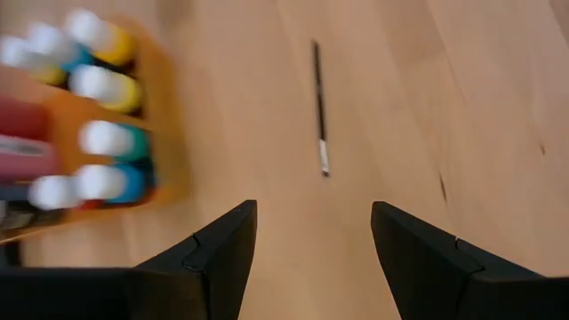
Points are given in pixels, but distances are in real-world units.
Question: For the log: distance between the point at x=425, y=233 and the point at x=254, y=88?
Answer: 0.262 metres

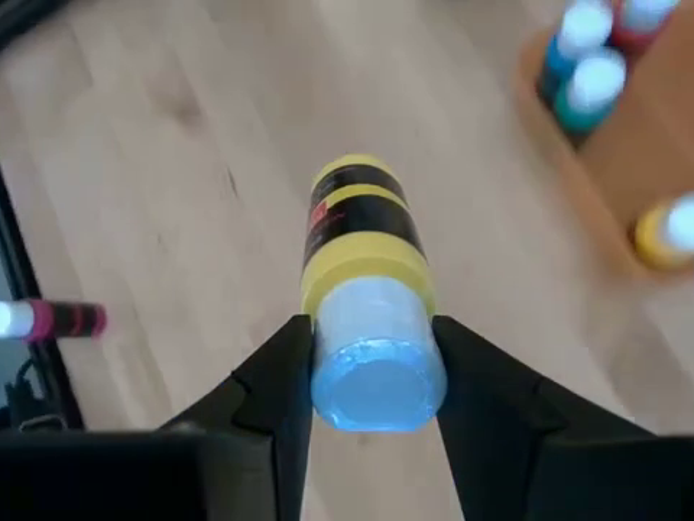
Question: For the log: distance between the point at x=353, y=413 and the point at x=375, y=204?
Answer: 0.058 metres

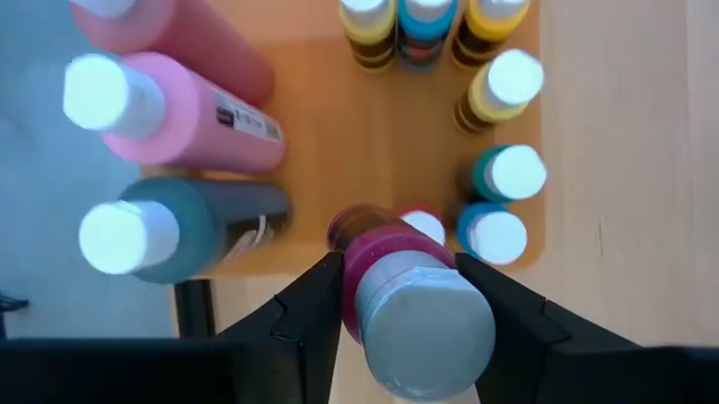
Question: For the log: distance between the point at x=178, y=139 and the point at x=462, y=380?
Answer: 0.146 metres

